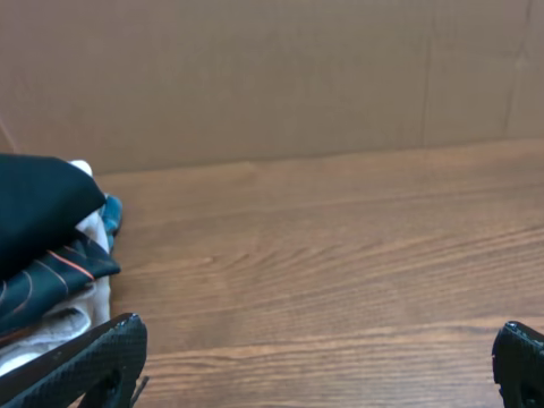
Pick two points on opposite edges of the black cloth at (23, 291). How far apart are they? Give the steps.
Real size ≈ 3.2 cm
Edge pixels: (14, 277), (40, 318)
Size in the image = √((40 - 14)² + (318 - 277)²) = 49 px
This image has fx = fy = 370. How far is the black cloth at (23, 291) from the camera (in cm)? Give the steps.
Distance from the camera = focal length · real size / size in the image = 370 · 3.2 / 49 = 24.2 cm
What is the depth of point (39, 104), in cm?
54.3
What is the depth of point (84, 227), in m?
0.30
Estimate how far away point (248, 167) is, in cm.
59.5
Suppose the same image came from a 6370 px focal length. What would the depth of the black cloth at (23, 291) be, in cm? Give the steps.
Distance from the camera = focal length · real size / size in the image = 6370 · 3.2 / 49 = 416.0 cm
